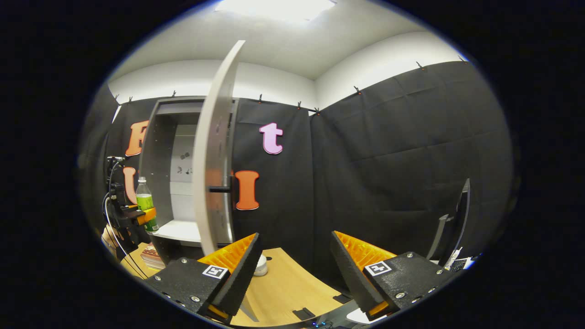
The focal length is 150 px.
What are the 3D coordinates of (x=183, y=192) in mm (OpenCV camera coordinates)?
(-626, 166, 656)

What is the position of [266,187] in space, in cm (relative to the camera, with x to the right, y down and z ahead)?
(-21.0, 17.9, 112.9)

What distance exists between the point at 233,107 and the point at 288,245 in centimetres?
121.9

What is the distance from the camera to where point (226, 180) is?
49.6 centimetres

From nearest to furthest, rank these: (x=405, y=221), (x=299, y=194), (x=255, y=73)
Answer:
(x=405, y=221), (x=299, y=194), (x=255, y=73)

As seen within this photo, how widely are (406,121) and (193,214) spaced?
1.382 metres

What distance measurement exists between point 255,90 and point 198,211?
2.091 m

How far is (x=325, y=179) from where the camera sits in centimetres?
120.5

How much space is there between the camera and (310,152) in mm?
1355

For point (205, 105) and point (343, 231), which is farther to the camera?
point (343, 231)

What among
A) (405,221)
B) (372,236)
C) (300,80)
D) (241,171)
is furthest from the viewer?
(300,80)

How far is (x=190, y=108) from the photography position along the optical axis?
0.488 meters

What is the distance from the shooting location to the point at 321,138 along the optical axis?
131.6 centimetres

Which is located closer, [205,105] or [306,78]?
[205,105]

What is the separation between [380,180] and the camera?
29.99 inches

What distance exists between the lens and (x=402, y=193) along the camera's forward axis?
2.021 feet

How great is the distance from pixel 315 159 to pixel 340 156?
29.7 cm

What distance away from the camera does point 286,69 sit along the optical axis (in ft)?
6.505

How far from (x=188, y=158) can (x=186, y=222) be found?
0.418 meters

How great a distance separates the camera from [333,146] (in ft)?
3.814

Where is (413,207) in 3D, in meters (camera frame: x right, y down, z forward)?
(0.633, 0.238, 0.542)

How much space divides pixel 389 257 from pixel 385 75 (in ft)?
5.827

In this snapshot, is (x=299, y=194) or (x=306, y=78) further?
(x=306, y=78)
